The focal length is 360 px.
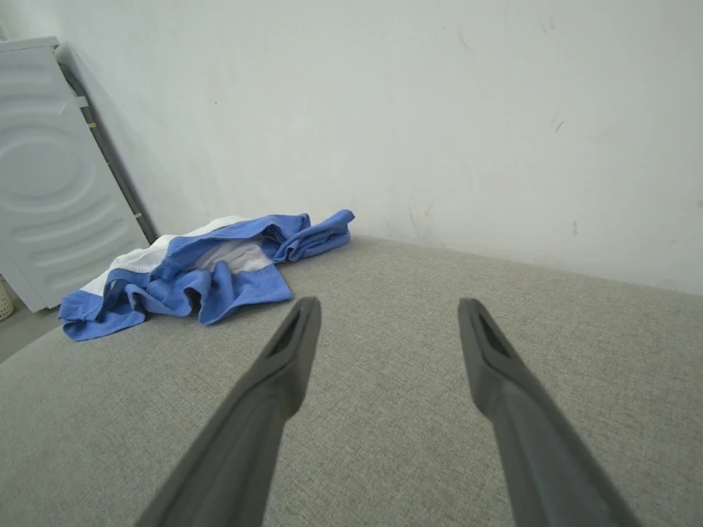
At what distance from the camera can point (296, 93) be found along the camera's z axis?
670 millimetres

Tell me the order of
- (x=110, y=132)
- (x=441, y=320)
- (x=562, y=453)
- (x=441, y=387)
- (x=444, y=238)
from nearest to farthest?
(x=562, y=453)
(x=441, y=387)
(x=441, y=320)
(x=444, y=238)
(x=110, y=132)

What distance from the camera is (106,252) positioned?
155.1cm

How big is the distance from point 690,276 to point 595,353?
0.256 meters

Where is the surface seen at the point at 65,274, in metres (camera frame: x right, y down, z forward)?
(-1.087, 0.043, 1.472)

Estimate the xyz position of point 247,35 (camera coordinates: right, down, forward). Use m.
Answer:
(-0.192, -0.421, 0.682)

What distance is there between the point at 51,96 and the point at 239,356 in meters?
1.571

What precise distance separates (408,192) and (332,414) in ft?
1.432

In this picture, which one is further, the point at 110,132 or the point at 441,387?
the point at 110,132

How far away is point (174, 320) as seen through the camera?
0.401 metres

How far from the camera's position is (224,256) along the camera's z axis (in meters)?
0.458

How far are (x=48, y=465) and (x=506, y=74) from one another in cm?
56.2

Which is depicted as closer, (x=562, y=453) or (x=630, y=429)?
(x=562, y=453)

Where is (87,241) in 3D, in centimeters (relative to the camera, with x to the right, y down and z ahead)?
(-102.3, -8.4, 149.9)

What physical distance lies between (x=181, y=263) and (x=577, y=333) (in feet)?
1.335

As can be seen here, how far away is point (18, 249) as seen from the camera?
4.484 feet

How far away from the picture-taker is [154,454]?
254mm

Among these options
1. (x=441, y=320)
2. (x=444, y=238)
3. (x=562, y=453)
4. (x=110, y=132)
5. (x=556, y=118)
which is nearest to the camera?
(x=562, y=453)

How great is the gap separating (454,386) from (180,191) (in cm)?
128.2

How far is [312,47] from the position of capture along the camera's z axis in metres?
0.592

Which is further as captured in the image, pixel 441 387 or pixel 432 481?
pixel 441 387

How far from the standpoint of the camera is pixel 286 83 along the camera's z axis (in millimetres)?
673

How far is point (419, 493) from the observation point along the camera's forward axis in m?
0.181
